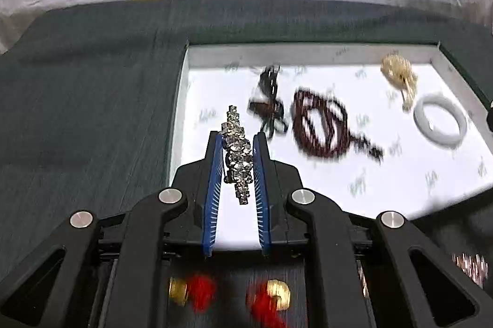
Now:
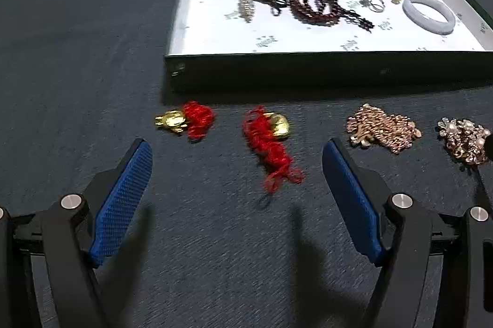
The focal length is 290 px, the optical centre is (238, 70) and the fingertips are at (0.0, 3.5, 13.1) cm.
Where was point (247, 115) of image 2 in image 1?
[250, 288]
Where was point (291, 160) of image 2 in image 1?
out of view
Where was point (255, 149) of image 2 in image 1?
[257, 327]
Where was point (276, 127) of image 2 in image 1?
[278, 297]
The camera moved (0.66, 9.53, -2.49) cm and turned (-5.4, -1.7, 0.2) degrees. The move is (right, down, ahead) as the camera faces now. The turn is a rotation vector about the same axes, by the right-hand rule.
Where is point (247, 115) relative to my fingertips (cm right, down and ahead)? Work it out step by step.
In image 1: (250, 288)
Lens distortion: too large to triangulate
Estimated depth ≈ 18.8 cm
Right of the camera = (x - centre x) * depth / focal length = (247 - 238) * 18.8 / 290 = 0.6 cm
Down from the camera = (y - centre y) * depth / focal length = (115 - 70) * 18.8 / 290 = 2.9 cm
Offset = (right, down, depth) - fingertips = (0.6, 2.9, 18.8) - (0.0, 3.5, 13.1) = (0.6, -0.6, 5.7) cm
Between the fingers? no
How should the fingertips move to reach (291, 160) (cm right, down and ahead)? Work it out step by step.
In image 1: out of view, so can't triangulate
Estimated depth ≈ 15.4 cm
Right of the camera ≈ 3.0 cm
Down from the camera ≈ 5.0 cm
Offset = (right, down, depth) - fingertips = (3.0, 5.0, 15.4) - (0.0, 3.5, 13.1) = (3.0, 1.5, 2.3) cm
Between the fingers? no
